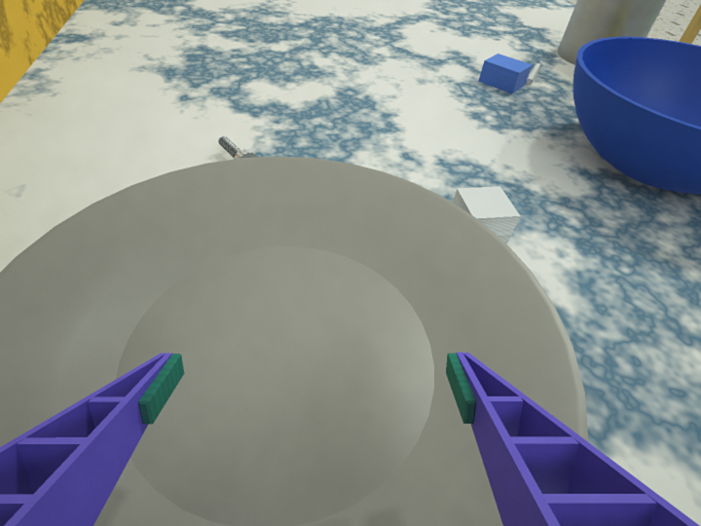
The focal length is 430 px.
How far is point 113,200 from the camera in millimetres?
179

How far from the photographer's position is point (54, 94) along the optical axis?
28.5 centimetres

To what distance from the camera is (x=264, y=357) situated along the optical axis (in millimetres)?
155

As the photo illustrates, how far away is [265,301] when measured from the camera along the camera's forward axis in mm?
173

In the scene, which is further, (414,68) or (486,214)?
(414,68)

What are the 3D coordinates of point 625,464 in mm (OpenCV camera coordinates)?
(92, 67, 142)

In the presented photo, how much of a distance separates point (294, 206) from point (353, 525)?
13.4 centimetres

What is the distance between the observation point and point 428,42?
40.9 centimetres

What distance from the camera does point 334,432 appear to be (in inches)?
5.43

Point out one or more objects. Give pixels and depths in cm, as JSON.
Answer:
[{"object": "bowl", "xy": [634, 126], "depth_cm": 22.0}, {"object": "block", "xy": [489, 208], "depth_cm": 19.6}, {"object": "mug", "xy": [607, 22], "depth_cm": 36.4}, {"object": "plate", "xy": [283, 343], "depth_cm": 16.0}, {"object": "bolt", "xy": [235, 150], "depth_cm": 23.8}]

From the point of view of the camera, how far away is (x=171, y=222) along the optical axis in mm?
186

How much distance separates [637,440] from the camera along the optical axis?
0.485ft

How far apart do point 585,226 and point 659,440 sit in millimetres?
116

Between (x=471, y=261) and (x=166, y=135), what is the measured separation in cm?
19.8

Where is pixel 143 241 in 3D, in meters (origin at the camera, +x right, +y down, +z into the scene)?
(-0.087, -0.009, 0.178)

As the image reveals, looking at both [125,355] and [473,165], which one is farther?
[473,165]

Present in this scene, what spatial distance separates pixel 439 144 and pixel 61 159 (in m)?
0.223

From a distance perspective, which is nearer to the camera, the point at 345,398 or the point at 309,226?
the point at 345,398
